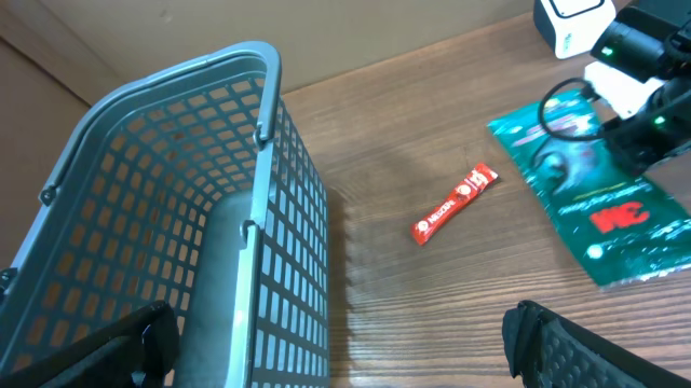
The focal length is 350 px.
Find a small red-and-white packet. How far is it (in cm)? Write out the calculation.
Location: (481, 177)
Endpoints: (413, 238), (489, 169)
Span in pixels = sqrt((489 - 413)^2 + (238 - 169)^2) = 103 px
Actual span: about 15.4 cm
Depth = focal length * actual span / span in pixels = 350 * 15.4 / 103 = 52.3 cm
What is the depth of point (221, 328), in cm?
53.5
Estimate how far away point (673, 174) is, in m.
0.45
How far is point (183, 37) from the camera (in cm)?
68.2
